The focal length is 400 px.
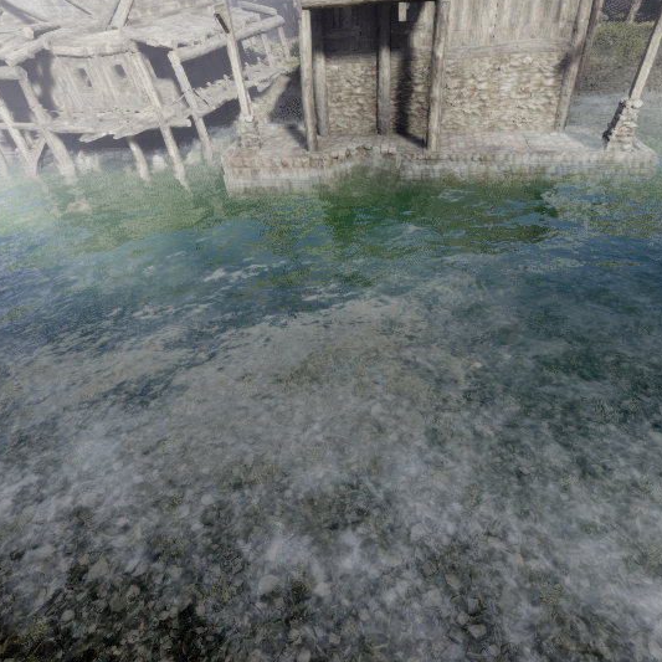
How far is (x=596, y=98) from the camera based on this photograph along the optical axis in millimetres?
17941

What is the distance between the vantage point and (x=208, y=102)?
1949cm

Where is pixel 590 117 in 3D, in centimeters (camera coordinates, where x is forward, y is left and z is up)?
(1707, -1166, 958)

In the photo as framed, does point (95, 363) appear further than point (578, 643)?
Yes

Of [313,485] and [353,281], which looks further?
[353,281]

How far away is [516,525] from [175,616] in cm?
467

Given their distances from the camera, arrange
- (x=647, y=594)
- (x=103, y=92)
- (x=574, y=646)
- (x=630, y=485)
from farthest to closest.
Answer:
(x=103, y=92)
(x=630, y=485)
(x=647, y=594)
(x=574, y=646)

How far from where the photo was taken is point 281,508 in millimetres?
6254

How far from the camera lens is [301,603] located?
5101 millimetres

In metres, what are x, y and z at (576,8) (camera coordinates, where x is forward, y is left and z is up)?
(13.09, -8.49, 11.12)

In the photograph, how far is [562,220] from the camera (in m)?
12.4

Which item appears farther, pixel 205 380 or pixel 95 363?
pixel 95 363

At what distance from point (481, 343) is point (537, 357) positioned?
1173 mm

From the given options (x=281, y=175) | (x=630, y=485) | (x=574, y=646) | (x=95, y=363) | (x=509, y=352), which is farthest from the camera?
(x=281, y=175)

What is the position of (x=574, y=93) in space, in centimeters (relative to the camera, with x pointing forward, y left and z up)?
(1856, -1188, 1155)

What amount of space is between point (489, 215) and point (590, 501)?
393 inches

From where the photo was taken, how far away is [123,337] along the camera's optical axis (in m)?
10.7

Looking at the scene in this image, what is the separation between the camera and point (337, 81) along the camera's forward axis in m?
16.0

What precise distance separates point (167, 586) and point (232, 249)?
1042 centimetres

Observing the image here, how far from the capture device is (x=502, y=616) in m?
4.72

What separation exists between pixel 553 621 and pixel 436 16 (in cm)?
1557

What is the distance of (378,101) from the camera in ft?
52.3

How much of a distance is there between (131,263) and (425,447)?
462 inches
